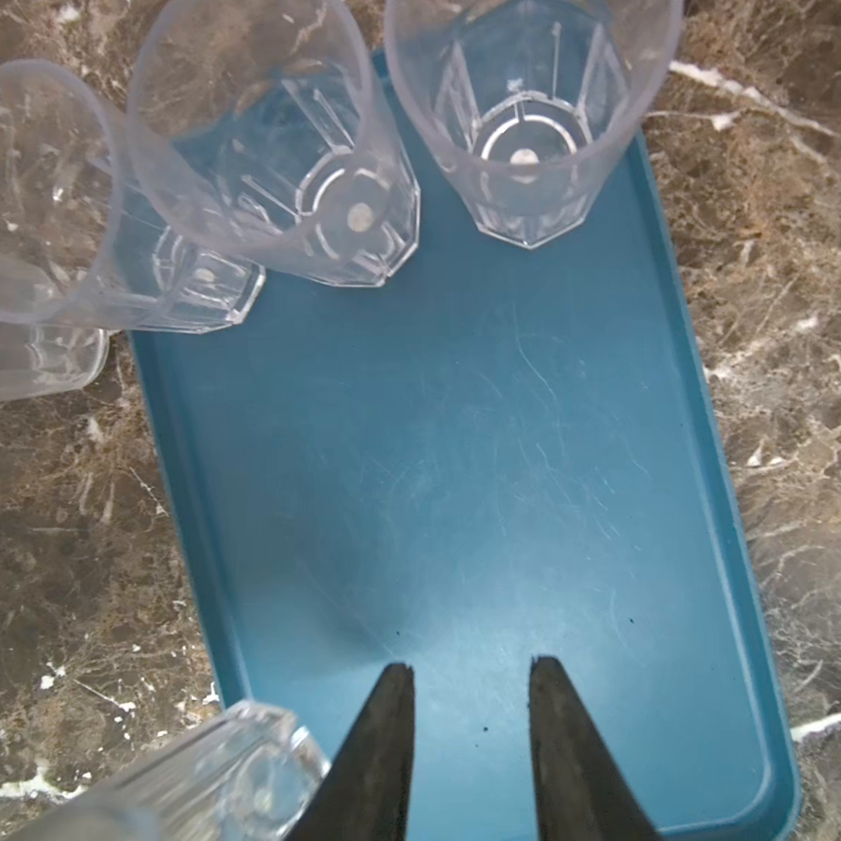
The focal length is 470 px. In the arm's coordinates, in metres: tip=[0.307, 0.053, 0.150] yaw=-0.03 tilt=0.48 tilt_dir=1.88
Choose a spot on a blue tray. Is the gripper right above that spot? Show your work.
Blue tray: at (447, 480)
Where the gripper would land: (521, 525)
Error right in the picture ≈ -0.036 m
Error up in the picture ≈ 0.020 m
Picture right, in the arm's axes = (cos(yaw), sin(yaw)) = (cos(-0.03), sin(-0.03)) = (1.000, -0.030)
Picture up, in the arm's axes = (-sin(yaw), cos(yaw)) = (0.030, 1.000)
Move = error right * picture right + error up * picture up = -0.036 * (1.000, -0.030) + 0.020 * (0.030, 1.000) = (-0.035, 0.021) m
New position = tip + move = (0.307, 0.053) + (-0.035, 0.021) = (0.272, 0.074) m
Distance to move = sqrt((-0.035)^2 + 0.021^2) = 0.041 m
Lined up (within 0.02 m)? 0.041 >= 0.02, so no
